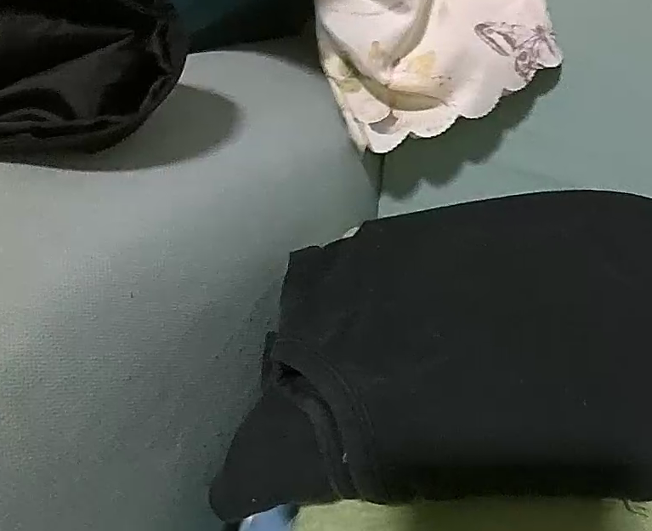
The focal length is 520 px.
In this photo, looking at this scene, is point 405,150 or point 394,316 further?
point 405,150

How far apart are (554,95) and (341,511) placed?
0.340m

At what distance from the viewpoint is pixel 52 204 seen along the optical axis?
21.5cm

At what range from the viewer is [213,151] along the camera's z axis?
0.988 ft

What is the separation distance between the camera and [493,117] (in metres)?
0.401

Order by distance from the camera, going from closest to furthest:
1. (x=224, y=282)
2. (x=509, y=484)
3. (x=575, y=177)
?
(x=509, y=484)
(x=224, y=282)
(x=575, y=177)

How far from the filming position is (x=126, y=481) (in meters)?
0.225

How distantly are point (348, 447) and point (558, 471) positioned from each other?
0.278ft

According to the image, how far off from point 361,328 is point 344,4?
0.858ft

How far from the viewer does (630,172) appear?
1.199 ft

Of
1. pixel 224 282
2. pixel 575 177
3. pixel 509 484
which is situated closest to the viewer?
pixel 509 484

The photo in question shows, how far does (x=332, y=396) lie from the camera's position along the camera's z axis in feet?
0.687

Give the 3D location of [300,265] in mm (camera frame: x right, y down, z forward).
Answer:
(-15, -1, 302)

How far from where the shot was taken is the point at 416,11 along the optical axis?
346mm

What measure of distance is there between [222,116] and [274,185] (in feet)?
0.187

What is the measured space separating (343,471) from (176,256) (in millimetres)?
134

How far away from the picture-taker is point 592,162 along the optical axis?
377 mm

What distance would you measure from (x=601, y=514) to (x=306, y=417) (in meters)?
0.135

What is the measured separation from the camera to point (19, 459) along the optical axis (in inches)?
6.88

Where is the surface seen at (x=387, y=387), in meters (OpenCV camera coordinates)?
(0.025, 0.050, 0.208)

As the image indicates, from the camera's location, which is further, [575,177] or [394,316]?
[575,177]

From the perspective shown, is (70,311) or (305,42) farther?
(305,42)

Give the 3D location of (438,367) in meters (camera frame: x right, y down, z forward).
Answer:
(0.046, 0.042, 0.209)
